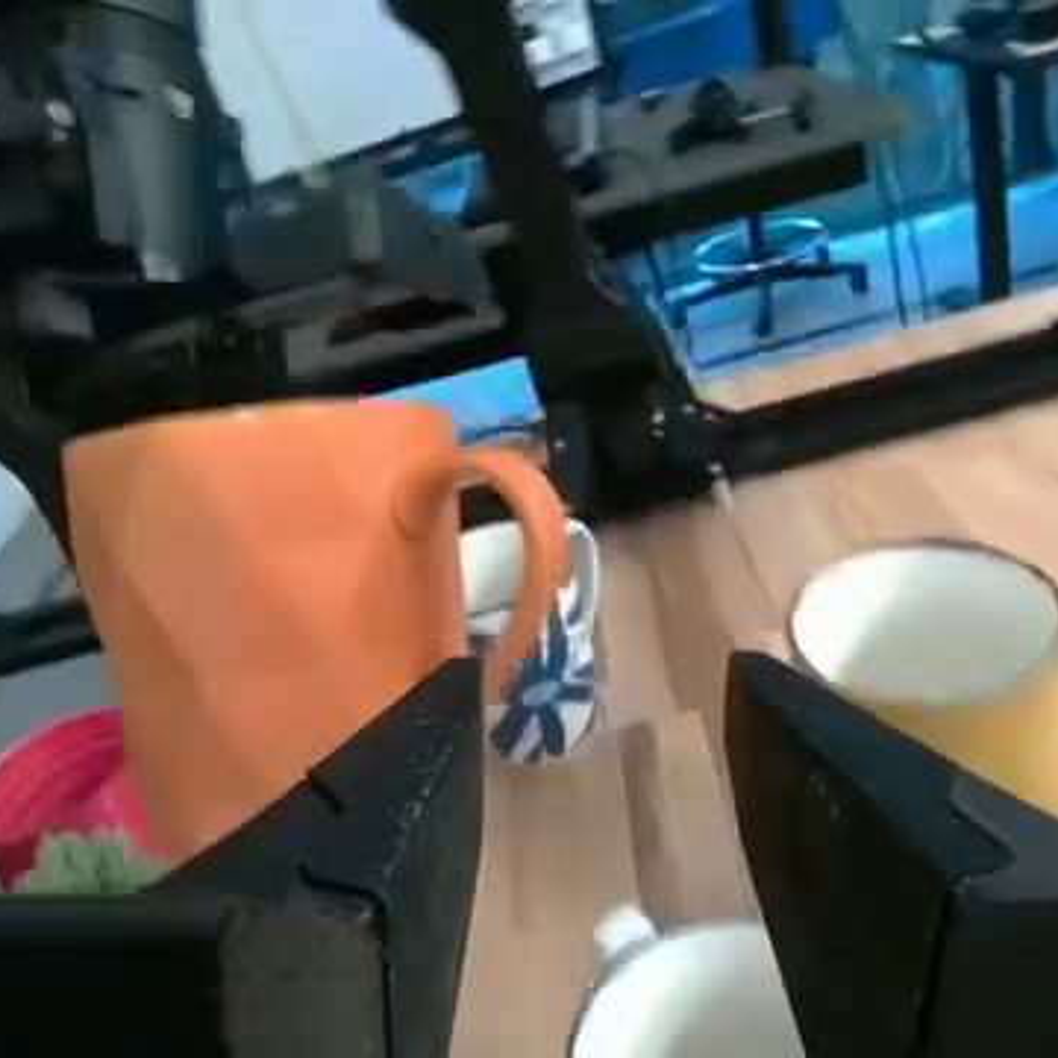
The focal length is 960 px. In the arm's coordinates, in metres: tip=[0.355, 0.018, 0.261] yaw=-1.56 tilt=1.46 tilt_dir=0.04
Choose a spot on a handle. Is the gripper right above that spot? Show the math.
Handle: at (504, 468)
Where the gripper would land: below the picture
Offset right in the picture ≈ -0.015 m
Offset up in the picture ≈ 0.085 m
Picture right, in the arm's axes = (cos(yaw), sin(yaw)) = (cos(-1.56), sin(-1.56)) = (0.011, -1.000)
Picture up, in the arm's axes = (-sin(yaw), cos(yaw)) = (1.000, 0.011)
Move = offset right * picture right + offset up * picture up = -0.015 * (0.011, -1.000) + 0.085 * (1.000, 0.011) = (0.085, 0.016) m
Target = tip + move = (0.355, 0.018) + (0.085, 0.016) = (0.440, 0.034) m
Distance to move = sqrt(0.085^2 + 0.016^2) = 0.086 m
Lined up (within 0.02 m)? 0.086 >= 0.02, so no
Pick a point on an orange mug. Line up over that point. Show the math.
Orange mug: at (260, 515)
Where the gripper would land: below the picture
Offset right in the picture ≈ -0.059 m
Offset up in the picture ≈ 0.072 m
Picture right, in the arm's axes = (cos(yaw), sin(yaw)) = (cos(-1.56), sin(-1.56)) = (0.011, -1.000)
Picture up, in the arm's axes = (-sin(yaw), cos(yaw)) = (1.000, 0.011)
Move = offset right * picture right + offset up * picture up = -0.059 * (0.011, -1.000) + 0.072 * (1.000, 0.011) = (0.071, 0.060) m
Target = tip + move = (0.355, 0.018) + (0.071, 0.060) = (0.426, 0.078) m
Distance to move = sqrt(0.071^2 + 0.060^2) = 0.093 m
Already lined up (within 0.02 m)? 0.093 >= 0.02, so no
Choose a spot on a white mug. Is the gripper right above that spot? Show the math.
White mug: at (548, 709)
Where the gripper would land: below the picture
Offset right in the picture ≈ -0.056 m
Offset up in the picture ≈ 0.294 m
Picture right, in the arm's axes = (cos(yaw), sin(yaw)) = (cos(-1.56), sin(-1.56)) = (0.011, -1.000)
Picture up, in the arm's axes = (-sin(yaw), cos(yaw)) = (1.000, 0.011)
Move = offset right * picture right + offset up * picture up = -0.056 * (0.011, -1.000) + 0.294 * (1.000, 0.011) = (0.293, 0.059) m
Target = tip + move = (0.355, 0.018) + (0.293, 0.059) = (0.648, 0.077) m
Distance to move = sqrt(0.293^2 + 0.059^2) = 0.299 m
Lined up (within 0.02 m)? 0.299 >= 0.02, so no
